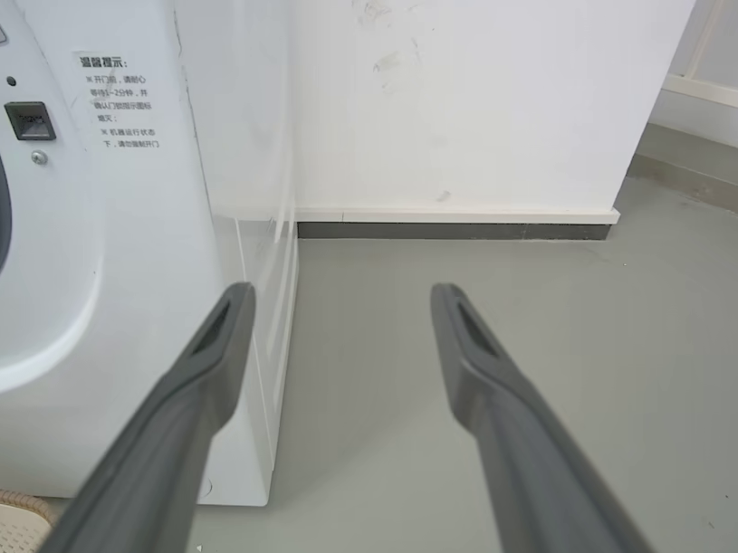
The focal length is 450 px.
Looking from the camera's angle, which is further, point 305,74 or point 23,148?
point 305,74

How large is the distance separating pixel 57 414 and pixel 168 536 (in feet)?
1.389

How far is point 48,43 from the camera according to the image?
19.8 centimetres

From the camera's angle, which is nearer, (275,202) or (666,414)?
(275,202)

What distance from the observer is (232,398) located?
0.090 metres

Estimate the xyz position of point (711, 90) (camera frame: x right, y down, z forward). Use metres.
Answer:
(0.944, -0.513, 1.265)

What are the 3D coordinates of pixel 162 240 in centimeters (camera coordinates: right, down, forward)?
(-13.0, -2.3, 27.2)

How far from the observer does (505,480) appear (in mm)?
75

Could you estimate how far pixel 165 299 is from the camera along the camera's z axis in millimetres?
303

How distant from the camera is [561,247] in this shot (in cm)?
100.1

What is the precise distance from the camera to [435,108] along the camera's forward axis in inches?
32.46

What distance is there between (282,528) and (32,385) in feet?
1.074

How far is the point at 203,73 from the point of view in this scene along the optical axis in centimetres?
24.4

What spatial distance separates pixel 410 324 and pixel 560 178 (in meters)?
0.431

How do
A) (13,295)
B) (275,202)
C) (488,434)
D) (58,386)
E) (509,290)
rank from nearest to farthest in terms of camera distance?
(488,434), (13,295), (58,386), (275,202), (509,290)

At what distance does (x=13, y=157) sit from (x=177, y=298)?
131mm

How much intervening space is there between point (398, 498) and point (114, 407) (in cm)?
36.0

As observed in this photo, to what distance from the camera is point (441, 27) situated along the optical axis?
0.738 m

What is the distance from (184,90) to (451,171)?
2.430 ft

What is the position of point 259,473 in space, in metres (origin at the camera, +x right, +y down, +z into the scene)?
(-0.118, 0.211, 0.473)

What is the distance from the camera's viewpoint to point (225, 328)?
0.092 m

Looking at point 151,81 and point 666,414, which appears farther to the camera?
point 666,414

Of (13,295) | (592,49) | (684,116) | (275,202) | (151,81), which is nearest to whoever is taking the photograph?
(151,81)
